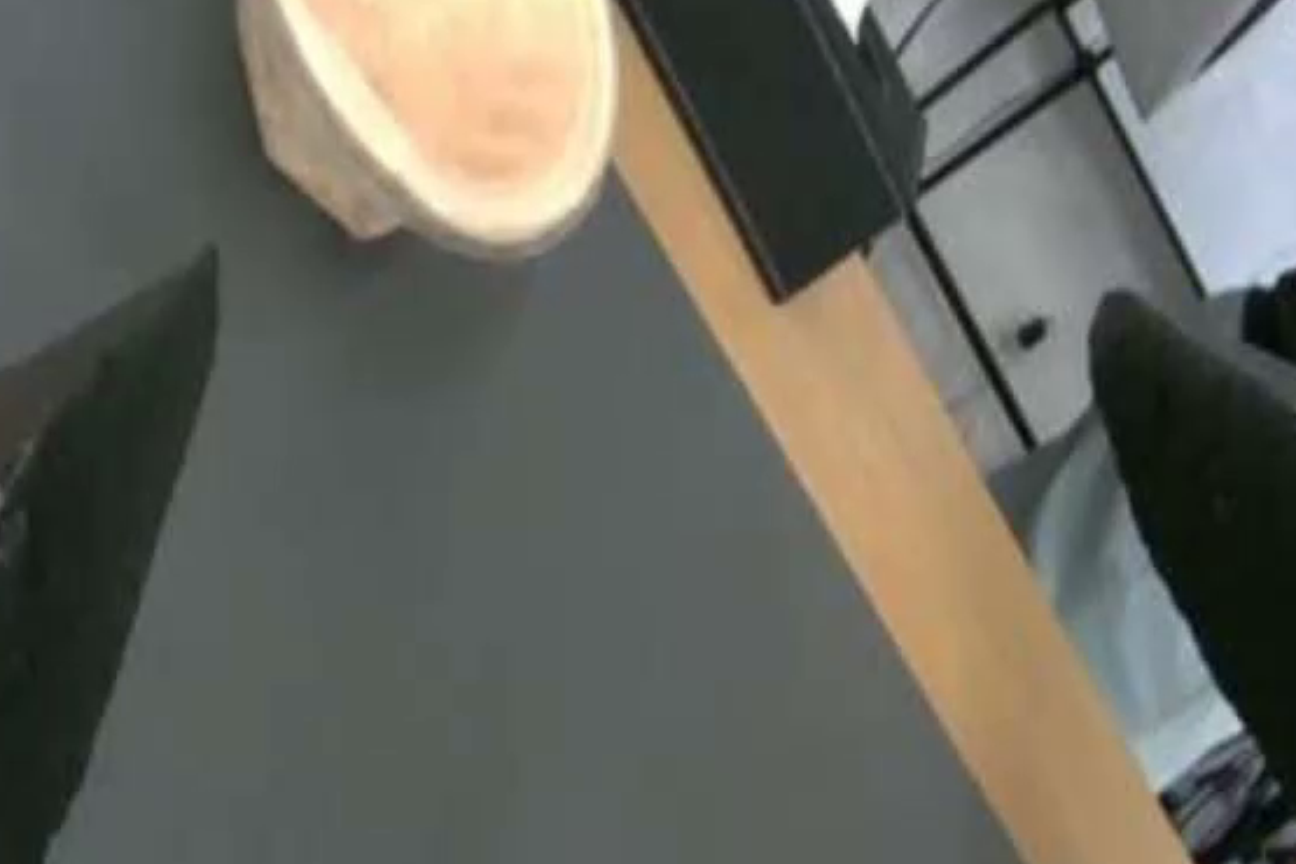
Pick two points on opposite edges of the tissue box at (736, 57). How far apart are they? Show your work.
Actual size ≈ 9.8 cm
Edges: (667, 91), (837, 9)
Size in pixels = sqrt((837 - 667)^2 + (91 - 9)^2) = 189 px
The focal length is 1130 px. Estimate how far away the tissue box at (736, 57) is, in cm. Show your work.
Distance from the camera = focal length * actual size / size in pixels = 1130 * 9.8 / 189 = 58.6 cm
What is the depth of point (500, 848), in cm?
34.6
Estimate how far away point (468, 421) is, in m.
0.40
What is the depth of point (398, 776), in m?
0.32
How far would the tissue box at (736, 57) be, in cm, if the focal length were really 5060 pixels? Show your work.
Distance from the camera = focal length * actual size / size in pixels = 5060 * 9.8 / 189 = 262.4 cm
